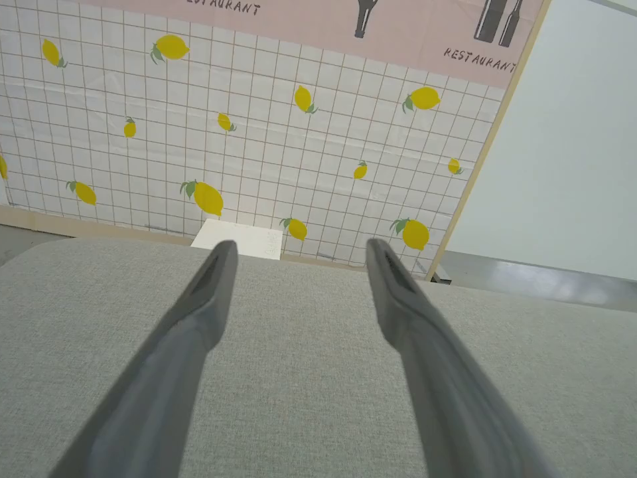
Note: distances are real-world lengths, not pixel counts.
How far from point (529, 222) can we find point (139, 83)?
128.3 centimetres

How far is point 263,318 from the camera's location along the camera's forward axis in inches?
12.27

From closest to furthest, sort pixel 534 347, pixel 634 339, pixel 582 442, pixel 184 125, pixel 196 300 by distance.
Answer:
pixel 196 300
pixel 582 442
pixel 534 347
pixel 634 339
pixel 184 125

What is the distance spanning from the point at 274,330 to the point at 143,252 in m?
0.199

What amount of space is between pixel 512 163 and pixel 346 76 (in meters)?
0.654

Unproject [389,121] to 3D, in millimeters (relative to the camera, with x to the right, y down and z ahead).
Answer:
(171, -289, 801)

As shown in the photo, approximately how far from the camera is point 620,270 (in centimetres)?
131.5

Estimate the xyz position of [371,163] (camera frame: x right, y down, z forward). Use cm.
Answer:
(13.4, -19.8, 84.9)

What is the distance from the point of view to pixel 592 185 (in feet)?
3.697

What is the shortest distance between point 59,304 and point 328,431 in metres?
0.263

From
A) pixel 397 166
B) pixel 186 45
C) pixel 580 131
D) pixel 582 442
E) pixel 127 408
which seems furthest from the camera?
pixel 580 131

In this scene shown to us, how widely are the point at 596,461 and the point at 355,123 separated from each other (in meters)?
0.717

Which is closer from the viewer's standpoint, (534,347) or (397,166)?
(534,347)

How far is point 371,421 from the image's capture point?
242mm

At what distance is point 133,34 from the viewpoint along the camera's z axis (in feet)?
2.163

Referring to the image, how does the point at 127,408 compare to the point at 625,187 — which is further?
the point at 625,187

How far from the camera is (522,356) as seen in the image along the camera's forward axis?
1.127 feet

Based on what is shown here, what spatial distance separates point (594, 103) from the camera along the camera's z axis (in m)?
0.995

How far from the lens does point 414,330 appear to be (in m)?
0.079

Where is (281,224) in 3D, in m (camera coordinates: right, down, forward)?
(-0.109, -0.043, 0.920)

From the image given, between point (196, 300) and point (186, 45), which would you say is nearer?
point (196, 300)

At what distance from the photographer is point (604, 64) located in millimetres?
943

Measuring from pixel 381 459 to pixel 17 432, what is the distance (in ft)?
0.762
